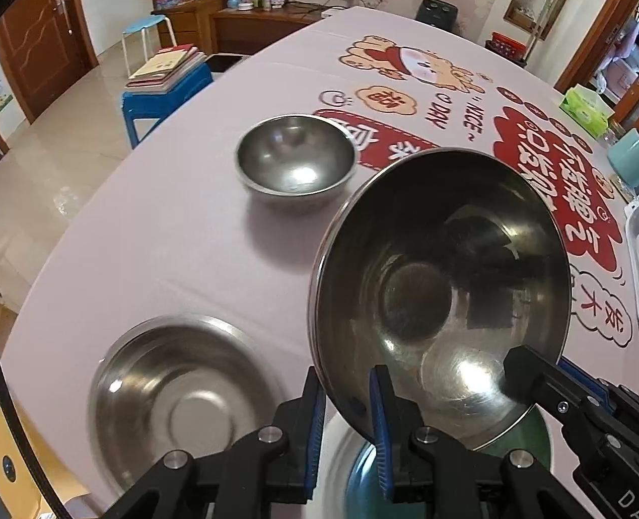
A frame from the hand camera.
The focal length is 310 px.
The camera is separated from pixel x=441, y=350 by 14 cm.
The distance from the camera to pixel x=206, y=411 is 21 cm.
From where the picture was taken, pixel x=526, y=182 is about 11 cm away.
